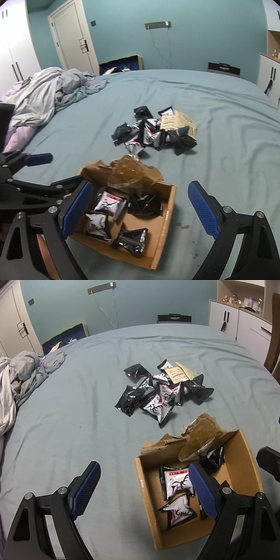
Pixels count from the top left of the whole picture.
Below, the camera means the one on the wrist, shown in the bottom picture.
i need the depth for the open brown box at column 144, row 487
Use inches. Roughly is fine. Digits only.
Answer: 6
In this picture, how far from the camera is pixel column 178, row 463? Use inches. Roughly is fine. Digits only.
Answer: 9
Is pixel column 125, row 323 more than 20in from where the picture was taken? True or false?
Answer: True
